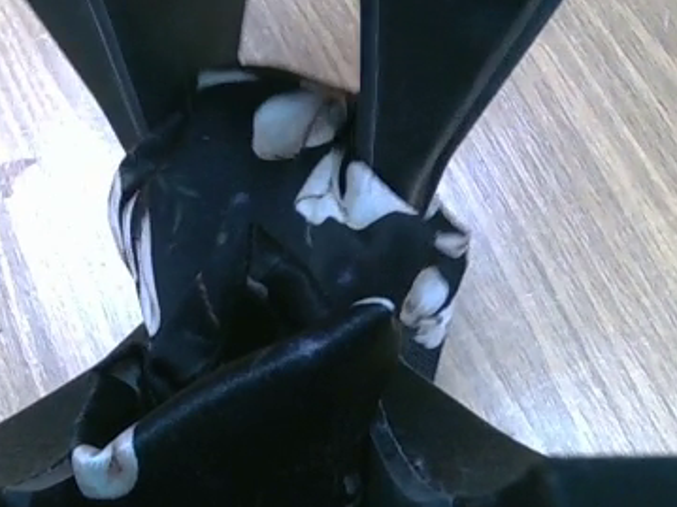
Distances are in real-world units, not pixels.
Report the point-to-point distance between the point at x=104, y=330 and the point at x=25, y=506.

14.0 centimeters.

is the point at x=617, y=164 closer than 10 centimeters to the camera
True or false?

False.

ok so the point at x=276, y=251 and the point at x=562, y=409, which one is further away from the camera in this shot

The point at x=562, y=409.

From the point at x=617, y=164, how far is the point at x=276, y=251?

14.2 centimeters.

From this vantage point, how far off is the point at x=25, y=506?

6.0 centimeters.

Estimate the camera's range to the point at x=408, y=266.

10.5 centimeters.

